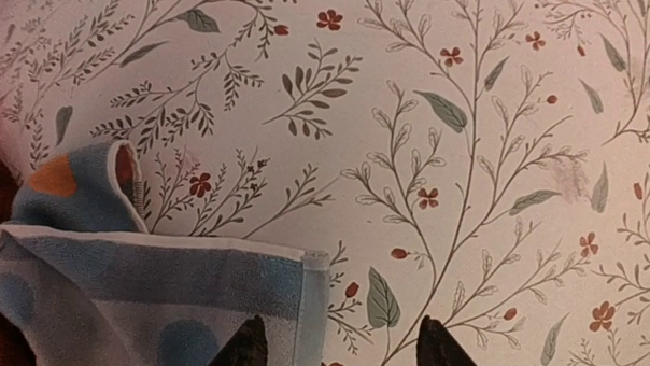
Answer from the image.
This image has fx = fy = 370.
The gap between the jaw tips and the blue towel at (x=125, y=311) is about 14 cm.
